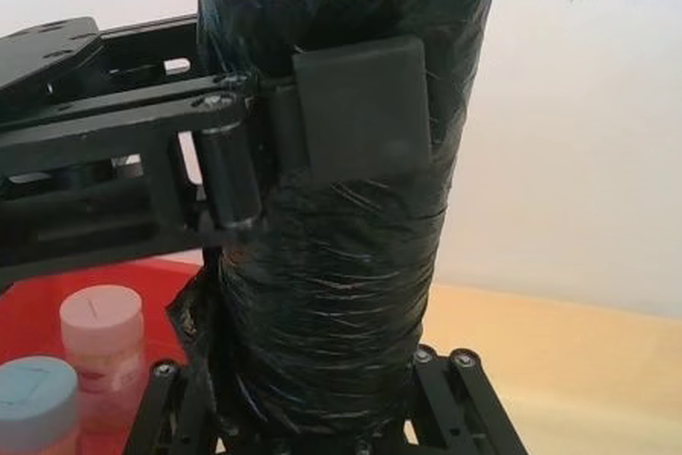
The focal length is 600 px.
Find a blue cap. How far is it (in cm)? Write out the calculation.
Pixel: (26, 402)
Endpoints: (22, 358), (27, 453)
Apparent span = √((27 - 22)² + (453 - 358)²) = 95 px
Real span ≈ 4.9 cm
Depth = focal length · real span / apparent span = 600 · 4.9 / 95 = 30.9 cm
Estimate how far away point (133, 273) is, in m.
0.458
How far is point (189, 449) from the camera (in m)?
0.121
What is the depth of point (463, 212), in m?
0.478
